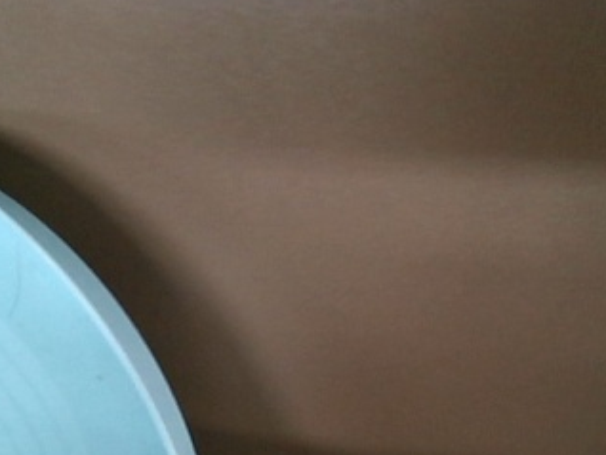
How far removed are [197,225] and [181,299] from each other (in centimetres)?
1.8

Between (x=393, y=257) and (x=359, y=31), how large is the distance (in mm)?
41

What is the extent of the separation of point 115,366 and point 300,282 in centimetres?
4.4

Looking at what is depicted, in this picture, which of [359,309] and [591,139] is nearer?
[591,139]

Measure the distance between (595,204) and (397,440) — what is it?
61 mm

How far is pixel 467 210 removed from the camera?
132 millimetres

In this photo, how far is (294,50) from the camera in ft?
0.439

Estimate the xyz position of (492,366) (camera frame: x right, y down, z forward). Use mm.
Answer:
(35, 26, 139)

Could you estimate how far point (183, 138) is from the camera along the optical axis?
146mm

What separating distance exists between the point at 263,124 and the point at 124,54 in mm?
31

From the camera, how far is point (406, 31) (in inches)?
4.98

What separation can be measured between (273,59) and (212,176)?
0.084 feet

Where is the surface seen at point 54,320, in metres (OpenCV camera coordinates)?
(-0.054, 0.020, 0.156)

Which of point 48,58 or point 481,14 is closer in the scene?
point 481,14

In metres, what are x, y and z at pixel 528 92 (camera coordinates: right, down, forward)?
(0.036, -0.021, 0.123)

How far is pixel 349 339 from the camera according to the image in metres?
0.147

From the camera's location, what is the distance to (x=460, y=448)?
5.73 inches

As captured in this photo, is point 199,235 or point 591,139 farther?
point 199,235

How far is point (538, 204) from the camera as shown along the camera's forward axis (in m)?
0.127

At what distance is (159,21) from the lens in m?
0.140

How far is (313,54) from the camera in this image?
0.436 feet
